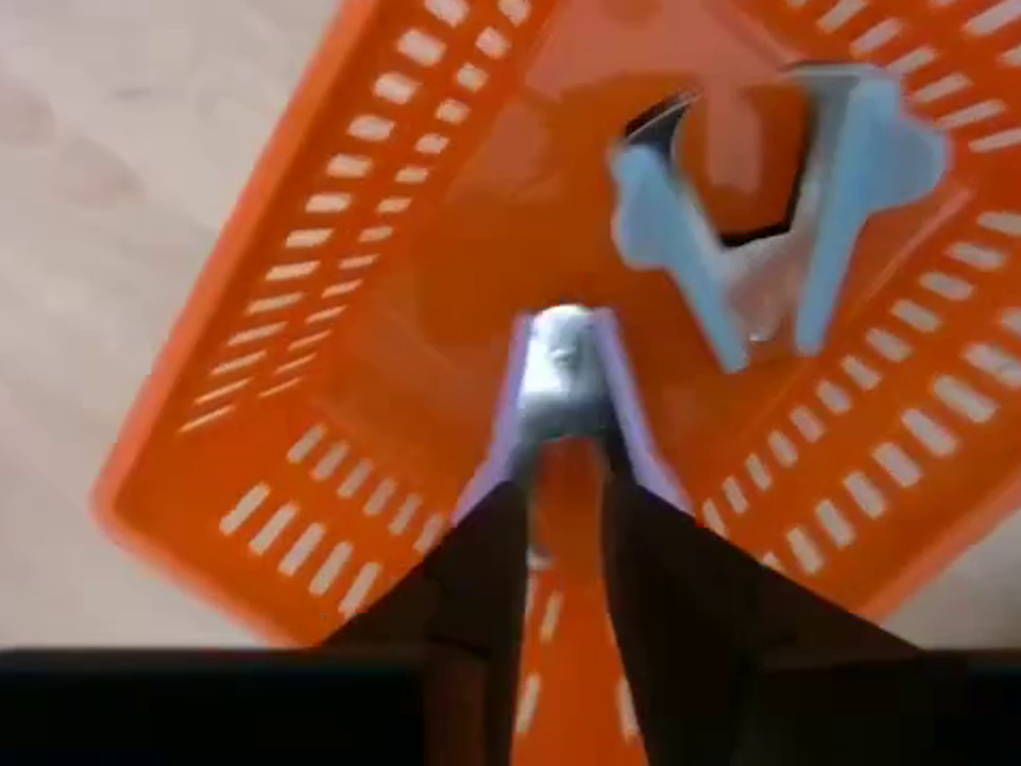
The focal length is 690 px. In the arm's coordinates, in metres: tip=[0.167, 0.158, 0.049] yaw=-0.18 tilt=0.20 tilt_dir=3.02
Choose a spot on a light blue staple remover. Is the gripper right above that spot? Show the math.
Light blue staple remover: pixel (841, 215)
Where the gripper would land: (587, 378)
Error right in the image ≈ 0.045 m
Error up in the image ≈ 0.040 m
Image right, in the arm's axes = (cos(yaw), sin(yaw)) = (cos(-0.18), sin(-0.18)) = (0.984, -0.179)
Image up, in the arm's axes = (-sin(yaw), cos(yaw)) = (0.179, 0.984)
Move = error right · image right + error up · image up = 0.045 · (0.984, -0.179) + 0.040 · (0.179, 0.984) = (0.051, 0.031) m
Goal = tip + move = (0.167, 0.158) + (0.051, 0.031) = (0.218, 0.189) m
Distance to move = √(0.051² + 0.031²) = 0.060 m
Lined up (within 0.02 m)? 0.060 ≥ 0.02, so no
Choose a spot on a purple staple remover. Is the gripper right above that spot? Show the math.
Purple staple remover: pixel (560, 384)
Where the gripper would land: (587, 378)
Error right in the image ≈ -0.003 m
Error up in the image ≈ 0.014 m
Image right, in the arm's axes = (cos(yaw), sin(yaw)) = (cos(-0.18), sin(-0.18)) = (0.984, -0.179)
Image up, in the arm's axes = (-sin(yaw), cos(yaw)) = (0.179, 0.984)
Move = error right · image right + error up · image up = -0.003 · (0.984, -0.179) + 0.014 · (0.179, 0.984) = (0.000, 0.014) m
Goal = tip + move = (0.167, 0.158) + (0.000, 0.014) = (0.167, 0.172) m
Distance to move = √(0.000² + 0.014²) = 0.014 m
Lined up (within 0.02 m)? 0.014 < 0.02, so yes
